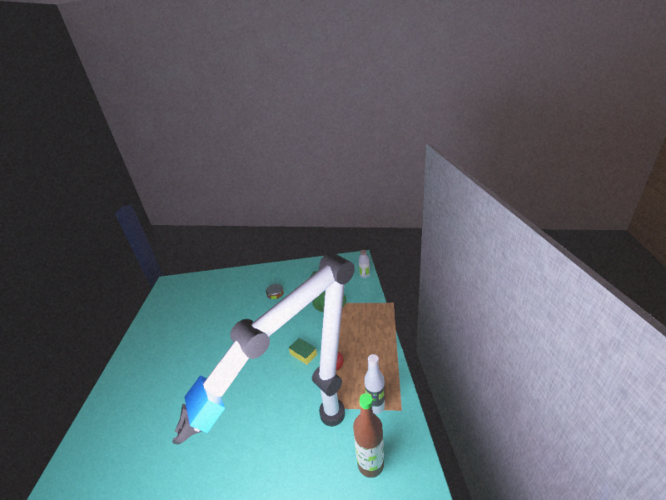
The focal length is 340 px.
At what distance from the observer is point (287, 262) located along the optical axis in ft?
6.240

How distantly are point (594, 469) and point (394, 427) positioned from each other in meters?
0.498

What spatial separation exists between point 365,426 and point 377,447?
0.082 m

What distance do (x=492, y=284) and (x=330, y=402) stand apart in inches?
26.21

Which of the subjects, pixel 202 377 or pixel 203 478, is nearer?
pixel 202 377

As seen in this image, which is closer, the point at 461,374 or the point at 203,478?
the point at 203,478

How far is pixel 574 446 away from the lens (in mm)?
845

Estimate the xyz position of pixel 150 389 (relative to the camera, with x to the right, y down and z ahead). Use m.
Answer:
(-0.681, 0.519, 1.265)

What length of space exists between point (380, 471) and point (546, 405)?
495 mm

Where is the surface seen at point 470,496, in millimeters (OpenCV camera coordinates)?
(674, 1203, 1660)

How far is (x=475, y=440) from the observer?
4.923 feet

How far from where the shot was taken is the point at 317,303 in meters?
1.568

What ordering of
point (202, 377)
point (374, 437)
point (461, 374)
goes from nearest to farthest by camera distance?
point (202, 377) → point (374, 437) → point (461, 374)

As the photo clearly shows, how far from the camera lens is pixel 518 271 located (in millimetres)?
995

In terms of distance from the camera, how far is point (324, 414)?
107.6cm

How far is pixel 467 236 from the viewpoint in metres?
1.316

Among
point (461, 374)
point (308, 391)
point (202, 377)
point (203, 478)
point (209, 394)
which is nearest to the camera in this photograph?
point (209, 394)

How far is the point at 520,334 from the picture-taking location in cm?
102.5

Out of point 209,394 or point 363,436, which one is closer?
point 209,394

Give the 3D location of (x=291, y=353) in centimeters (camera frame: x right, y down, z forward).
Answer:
(-16.1, 40.6, 132.9)

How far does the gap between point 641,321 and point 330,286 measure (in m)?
0.618

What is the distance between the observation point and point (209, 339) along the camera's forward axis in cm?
145.5

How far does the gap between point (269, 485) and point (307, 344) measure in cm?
47.9
